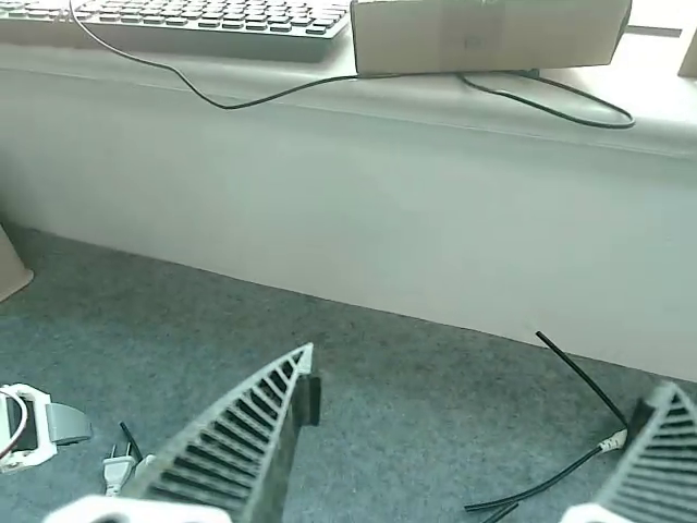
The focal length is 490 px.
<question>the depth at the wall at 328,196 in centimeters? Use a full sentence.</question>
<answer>In this image, the depth of the wall at 328,196 is roughly 47.7 centimetres.</answer>
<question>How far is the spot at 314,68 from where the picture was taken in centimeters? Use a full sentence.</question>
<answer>The camera is separated from the spot at 314,68 by 38.3 centimetres.</answer>
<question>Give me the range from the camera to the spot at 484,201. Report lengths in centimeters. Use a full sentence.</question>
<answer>From the viewpoint of this photo, the spot at 484,201 is 42.4 centimetres away.</answer>
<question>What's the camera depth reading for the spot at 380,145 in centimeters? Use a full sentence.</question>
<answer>The image puts the spot at 380,145 at a depth of 41.9 centimetres.</answer>
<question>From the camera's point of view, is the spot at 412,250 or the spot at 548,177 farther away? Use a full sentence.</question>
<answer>Of the two, the spot at 548,177 and the spot at 412,250, the farther is the spot at 412,250.</answer>
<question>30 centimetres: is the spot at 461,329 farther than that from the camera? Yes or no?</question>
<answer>Yes.</answer>
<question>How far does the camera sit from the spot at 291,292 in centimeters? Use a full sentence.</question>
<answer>The distance between the lens and the spot at 291,292 is 58.7 centimetres.</answer>
